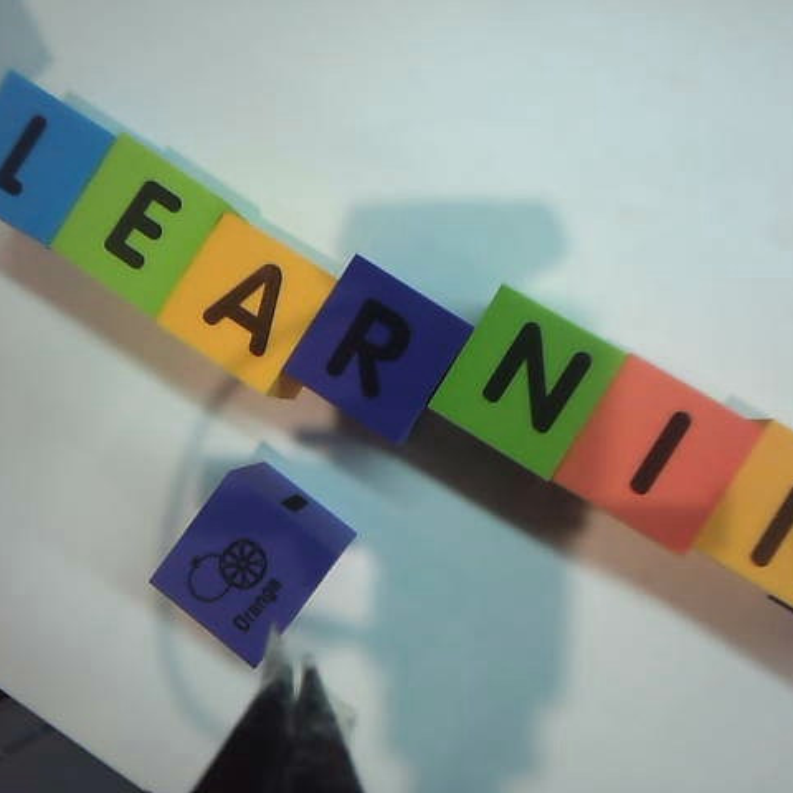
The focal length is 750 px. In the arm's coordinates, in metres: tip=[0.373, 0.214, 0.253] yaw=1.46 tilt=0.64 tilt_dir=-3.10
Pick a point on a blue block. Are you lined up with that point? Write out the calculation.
Blue block: at (379, 347)
Going straight down, the gripper lands at: (410, 522)
Offset right in the picture: about -0.009 m
Offset up in the picture: about 0.068 m
Picture right, in the arm's axes = (cos(yaw), sin(yaw)) = (cos(1.46), sin(1.46)) = (0.111, 0.994)
Picture up, in the arm's axes = (-sin(yaw), cos(yaw)) = (-0.994, 0.111)
Move = offset right * picture right + offset up * picture up = -0.009 * (0.111, 0.994) + 0.068 * (-0.994, 0.111) = (-0.069, -0.001) m
New position = tip + move = (0.373, 0.214) + (-0.069, -0.001) = (0.304, 0.213) m
Distance to move = sqrt((-0.069)^2 + (-0.001)^2) = 0.069 m
Lined up (within 0.02 m)? 0.069 >= 0.02, so no
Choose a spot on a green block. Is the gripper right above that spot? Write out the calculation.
Green block: at (517, 329)
Going straight down, the gripper lands at: (410, 522)
Offset right in the picture: about 0.041 m
Offset up in the picture: about 0.075 m
Picture right, in the arm's axes = (cos(yaw), sin(yaw)) = (cos(1.46), sin(1.46)) = (0.111, 0.994)
Picture up, in the arm's axes = (-sin(yaw), cos(yaw)) = (-0.994, 0.111)
Move = offset right * picture right + offset up * picture up = 0.041 * (0.111, 0.994) + 0.075 * (-0.994, 0.111) = (-0.070, 0.049) m
New position = tip + move = (0.373, 0.214) + (-0.070, 0.049) = (0.303, 0.263) m
Distance to move = sqrt((-0.070)^2 + 0.049^2) = 0.085 m
Lined up (within 0.02 m)? 0.085 >= 0.02, so no
